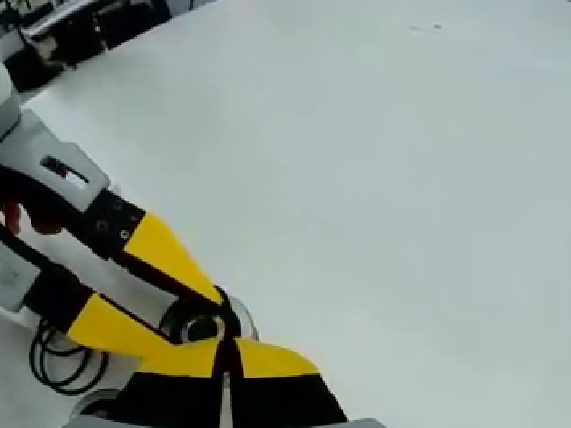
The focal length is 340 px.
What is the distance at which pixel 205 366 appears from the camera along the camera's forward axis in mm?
85

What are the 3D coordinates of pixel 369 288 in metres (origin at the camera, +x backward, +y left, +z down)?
(-0.163, -0.042, 0.037)

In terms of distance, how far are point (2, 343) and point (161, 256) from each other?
141mm

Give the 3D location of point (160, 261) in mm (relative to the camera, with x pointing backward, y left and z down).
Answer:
(-133, 51, 20)

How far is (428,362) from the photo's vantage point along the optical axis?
0.439 ft

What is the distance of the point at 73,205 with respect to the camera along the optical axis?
124mm

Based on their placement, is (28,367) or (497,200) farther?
(497,200)

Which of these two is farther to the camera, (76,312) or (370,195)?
(370,195)

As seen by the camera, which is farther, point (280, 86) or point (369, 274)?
point (280, 86)

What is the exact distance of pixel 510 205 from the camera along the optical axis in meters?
0.18

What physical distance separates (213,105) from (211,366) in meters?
0.26

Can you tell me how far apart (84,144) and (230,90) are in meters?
0.16

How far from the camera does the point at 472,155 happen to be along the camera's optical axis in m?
0.21

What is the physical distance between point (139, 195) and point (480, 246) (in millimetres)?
224

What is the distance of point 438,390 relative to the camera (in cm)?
12.4

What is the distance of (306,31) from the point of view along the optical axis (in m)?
0.41

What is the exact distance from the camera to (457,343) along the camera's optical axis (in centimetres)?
13.7

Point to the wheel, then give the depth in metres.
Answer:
[197,321], 0.140 metres
